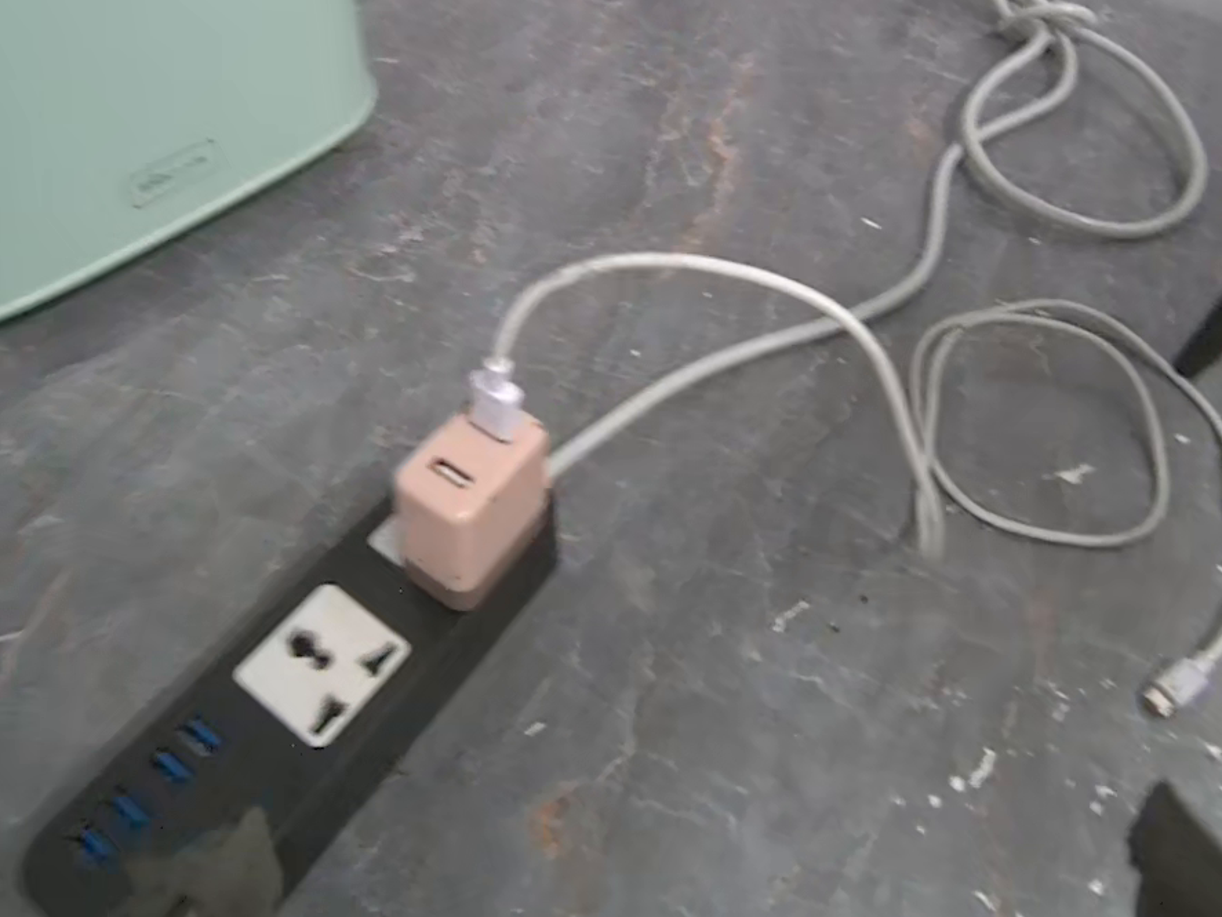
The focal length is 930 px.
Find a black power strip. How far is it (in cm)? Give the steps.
Location: (211, 761)
Opposite edges: (226, 643), (377, 786)
Size in pixels = √((377 − 226)² + (786 − 643)²) = 208 px
Actual size ≈ 5.7 cm
Depth = focal length × actual size / size in pixels = 930 × 5.7 / 208 = 25.5 cm
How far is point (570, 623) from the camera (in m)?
0.309
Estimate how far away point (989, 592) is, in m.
0.330
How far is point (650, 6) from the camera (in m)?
0.569
